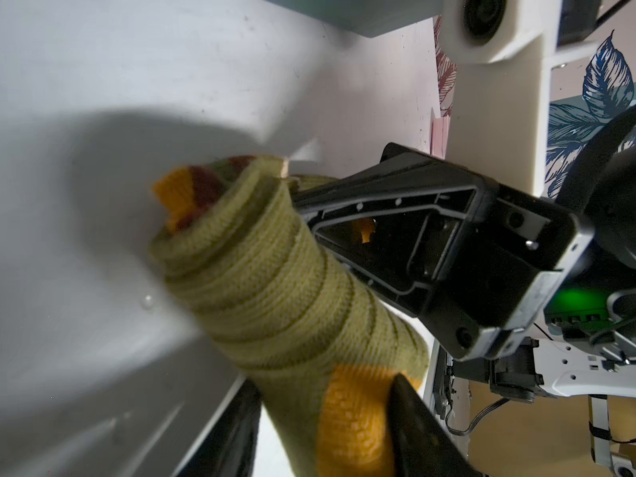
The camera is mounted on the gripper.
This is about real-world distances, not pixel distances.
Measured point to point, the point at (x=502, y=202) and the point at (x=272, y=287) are 10.0 centimeters apart.
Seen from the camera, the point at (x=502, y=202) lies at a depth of 10.9 centimeters.
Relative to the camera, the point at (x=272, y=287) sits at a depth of 7.0 centimeters.
